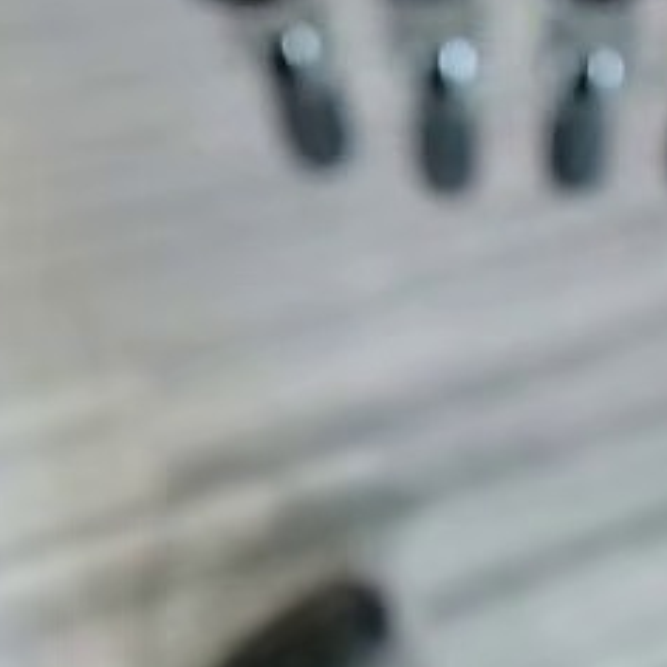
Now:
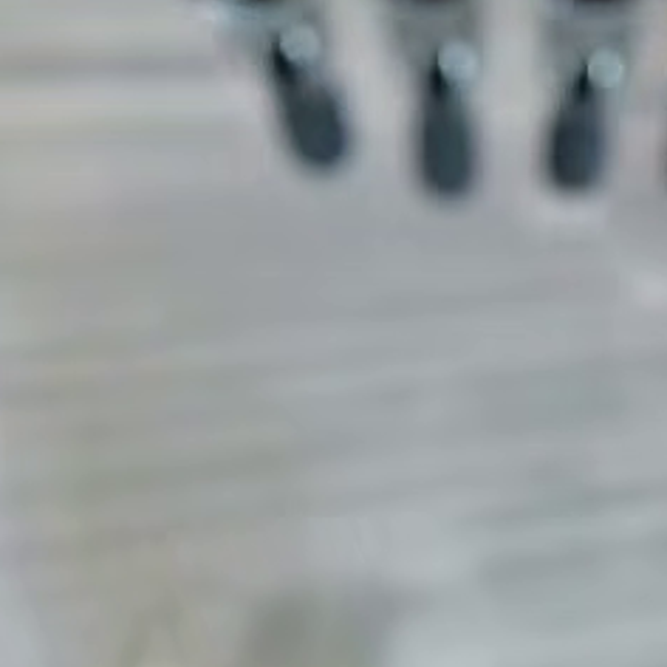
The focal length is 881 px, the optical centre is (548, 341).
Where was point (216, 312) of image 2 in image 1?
[107, 69]
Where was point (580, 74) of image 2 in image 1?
on the gripper
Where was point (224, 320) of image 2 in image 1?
[117, 77]
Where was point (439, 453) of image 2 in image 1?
[338, 180]
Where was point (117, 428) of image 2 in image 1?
[36, 180]
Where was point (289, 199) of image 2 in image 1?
out of view
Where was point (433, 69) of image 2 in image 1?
on the gripper
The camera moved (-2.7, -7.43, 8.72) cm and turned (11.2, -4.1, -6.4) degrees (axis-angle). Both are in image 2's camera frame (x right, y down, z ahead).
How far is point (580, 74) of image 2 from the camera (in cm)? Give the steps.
Match in image 1: it moves with the camera, so can't triangulate
Depth ≈ 17.7 cm
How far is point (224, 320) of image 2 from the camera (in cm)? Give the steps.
Match in image 1: (117, 77)
Lens distortion: small
Without the rotation = (117, 77) rotated by (-11.2, 4.1, 6.4) degrees = (229, 222)
Parallax in y = 222 - 320 = -98 px
Pixels from centre = 222 - 341 = -119 px
Depth = (focal length · move down - pixels from centre · move ahead) / parallax = (881 · (-7.43) - (-119) · 8.72) / (-98) = (-6545.83 - (-1037.68)) / (-98) = -5508.15 / (-98) = 56.2 cm
